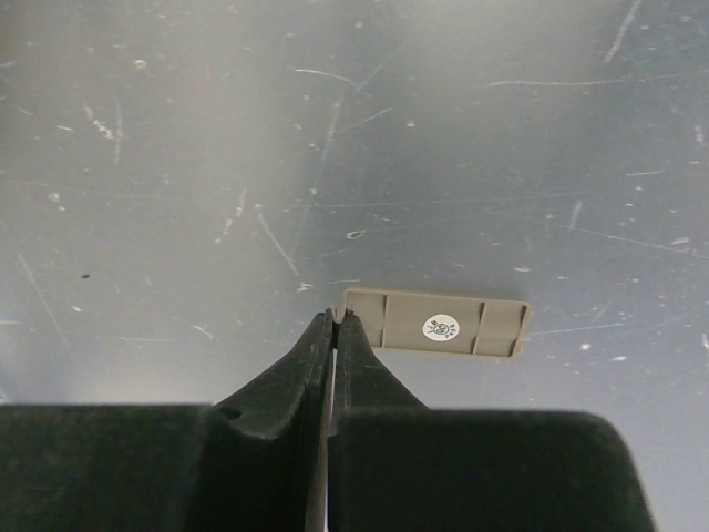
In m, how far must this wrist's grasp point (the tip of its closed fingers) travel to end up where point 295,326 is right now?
0.017

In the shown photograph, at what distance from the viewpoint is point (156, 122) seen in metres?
0.121

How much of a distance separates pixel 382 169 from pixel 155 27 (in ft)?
0.203

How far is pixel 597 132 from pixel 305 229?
0.079m

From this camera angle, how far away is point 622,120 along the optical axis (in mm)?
113

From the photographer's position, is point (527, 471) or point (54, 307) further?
point (54, 307)

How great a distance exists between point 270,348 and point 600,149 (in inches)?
4.56

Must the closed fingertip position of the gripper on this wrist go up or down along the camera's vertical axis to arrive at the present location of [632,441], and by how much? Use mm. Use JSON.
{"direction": "down", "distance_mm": 48}

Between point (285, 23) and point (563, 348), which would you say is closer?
point (285, 23)

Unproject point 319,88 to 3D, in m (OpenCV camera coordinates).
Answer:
(-0.008, -0.042, 0.113)

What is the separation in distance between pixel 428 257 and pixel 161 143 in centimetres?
7.8

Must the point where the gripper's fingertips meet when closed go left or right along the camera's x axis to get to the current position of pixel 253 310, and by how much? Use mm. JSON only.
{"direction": "left", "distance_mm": 28}

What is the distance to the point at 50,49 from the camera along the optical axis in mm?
112

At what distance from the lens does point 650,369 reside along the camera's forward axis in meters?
0.157

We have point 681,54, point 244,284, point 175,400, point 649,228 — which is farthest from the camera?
point 175,400

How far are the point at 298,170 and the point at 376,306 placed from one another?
49mm

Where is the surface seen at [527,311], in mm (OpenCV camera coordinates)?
(53, 14, 146)

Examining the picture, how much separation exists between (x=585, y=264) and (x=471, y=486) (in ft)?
0.400

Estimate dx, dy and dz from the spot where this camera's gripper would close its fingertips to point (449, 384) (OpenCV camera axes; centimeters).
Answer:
(3.8, 2.3, 1.8)

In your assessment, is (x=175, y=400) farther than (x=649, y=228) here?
Yes

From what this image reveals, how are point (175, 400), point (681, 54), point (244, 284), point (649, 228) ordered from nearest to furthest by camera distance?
1. point (681, 54)
2. point (649, 228)
3. point (244, 284)
4. point (175, 400)

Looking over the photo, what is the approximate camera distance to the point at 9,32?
0.110 meters

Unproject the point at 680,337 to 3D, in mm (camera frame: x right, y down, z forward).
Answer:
(102, 22, 149)

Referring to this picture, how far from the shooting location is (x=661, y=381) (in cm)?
16.1

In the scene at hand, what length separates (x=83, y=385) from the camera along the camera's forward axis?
183mm

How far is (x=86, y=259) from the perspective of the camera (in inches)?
5.82

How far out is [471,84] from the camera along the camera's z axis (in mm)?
111
